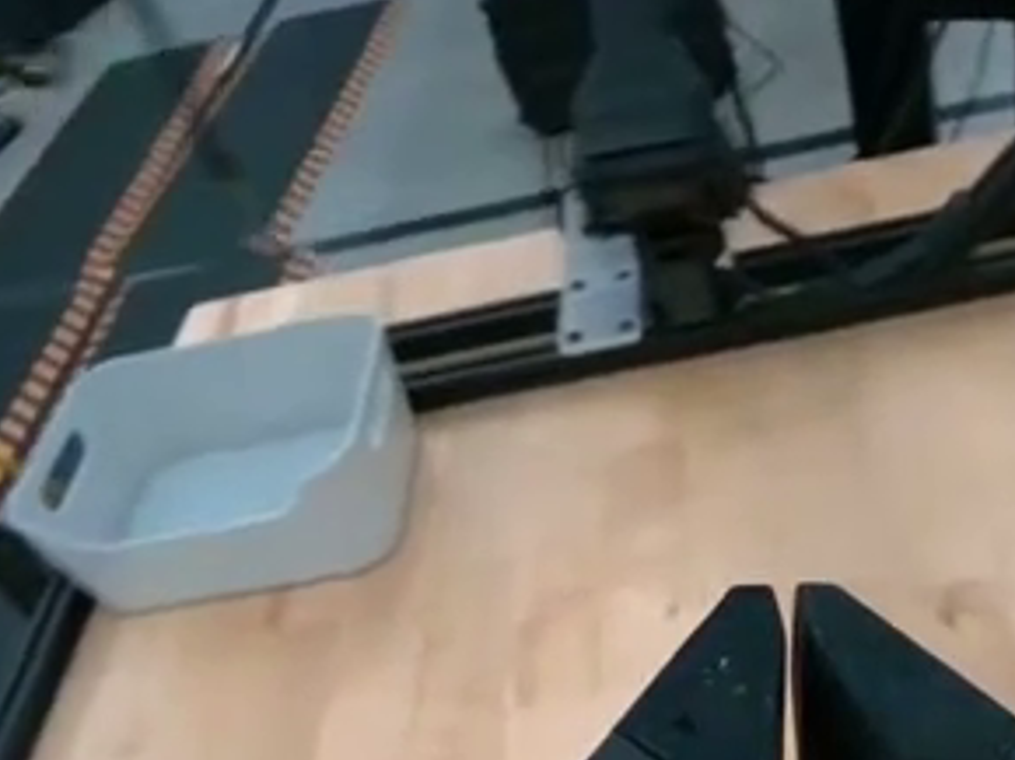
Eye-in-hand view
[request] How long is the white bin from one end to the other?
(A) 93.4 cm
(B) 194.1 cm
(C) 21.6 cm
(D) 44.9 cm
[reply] C
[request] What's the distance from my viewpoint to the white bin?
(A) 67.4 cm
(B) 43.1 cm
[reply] A
